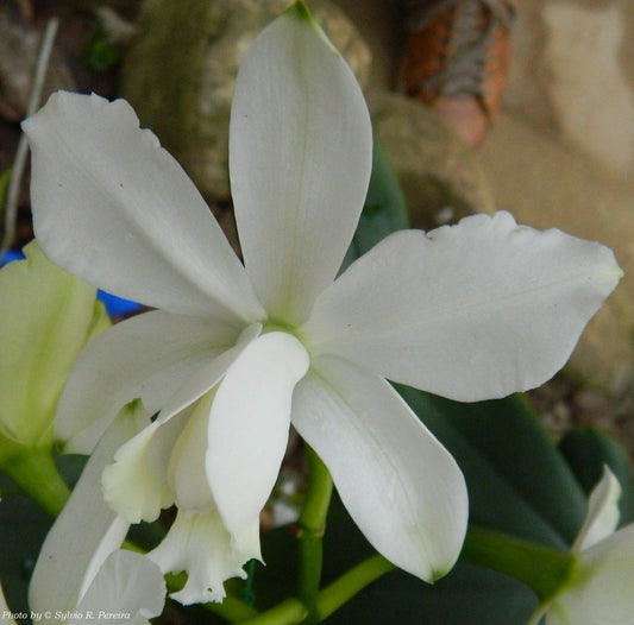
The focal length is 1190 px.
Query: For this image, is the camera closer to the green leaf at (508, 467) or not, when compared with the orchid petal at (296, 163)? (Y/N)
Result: N.
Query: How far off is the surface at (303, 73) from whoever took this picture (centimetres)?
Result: About 22.7 centimetres.
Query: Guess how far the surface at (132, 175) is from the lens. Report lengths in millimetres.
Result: It's about 236 millimetres away.
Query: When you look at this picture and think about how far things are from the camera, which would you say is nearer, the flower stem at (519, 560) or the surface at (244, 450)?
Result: The surface at (244, 450) sits closer.
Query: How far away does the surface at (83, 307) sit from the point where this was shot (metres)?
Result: It's about 0.270 metres away.
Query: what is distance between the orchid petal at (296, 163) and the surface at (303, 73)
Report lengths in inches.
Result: Around 0.7 inches, point to point.
